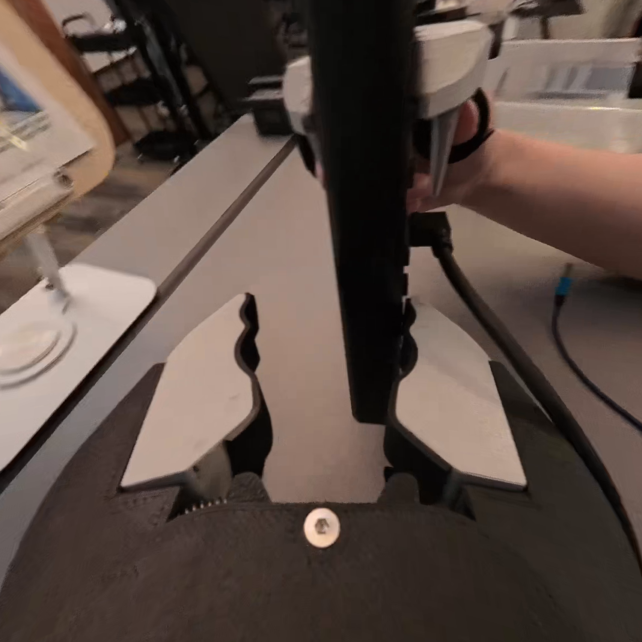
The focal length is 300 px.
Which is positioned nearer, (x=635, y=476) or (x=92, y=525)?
(x=92, y=525)

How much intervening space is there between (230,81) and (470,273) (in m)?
0.805

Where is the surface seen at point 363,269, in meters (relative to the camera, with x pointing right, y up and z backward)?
(0.015, 0.018, -0.101)

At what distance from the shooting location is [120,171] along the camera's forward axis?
87.19 inches

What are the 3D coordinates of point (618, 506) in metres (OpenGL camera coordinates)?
(0.091, -0.057, -0.090)

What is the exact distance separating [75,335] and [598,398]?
472mm

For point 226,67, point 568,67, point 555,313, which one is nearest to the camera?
point 555,313

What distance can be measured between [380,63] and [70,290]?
43.2 cm

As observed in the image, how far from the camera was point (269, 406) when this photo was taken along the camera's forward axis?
0.251 metres

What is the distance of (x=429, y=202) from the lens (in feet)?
0.695

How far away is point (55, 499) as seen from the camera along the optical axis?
0.196ft

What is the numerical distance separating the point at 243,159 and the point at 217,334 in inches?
20.24

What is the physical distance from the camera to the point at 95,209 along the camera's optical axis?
193.5 cm

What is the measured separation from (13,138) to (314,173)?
0.231 meters

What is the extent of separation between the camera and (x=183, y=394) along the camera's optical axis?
0.081 meters

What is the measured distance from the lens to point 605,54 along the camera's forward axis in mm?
364

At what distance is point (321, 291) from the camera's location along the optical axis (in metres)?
0.318

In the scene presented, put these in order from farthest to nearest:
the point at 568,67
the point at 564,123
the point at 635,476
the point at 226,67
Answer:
the point at 226,67
the point at 568,67
the point at 564,123
the point at 635,476

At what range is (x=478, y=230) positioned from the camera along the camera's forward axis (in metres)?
0.339

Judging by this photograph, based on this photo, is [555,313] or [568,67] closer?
[555,313]

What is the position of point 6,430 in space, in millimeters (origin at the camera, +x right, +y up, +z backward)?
(-265, -92, -268)

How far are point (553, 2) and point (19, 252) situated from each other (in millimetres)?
2677

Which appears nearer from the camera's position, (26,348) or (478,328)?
(478,328)
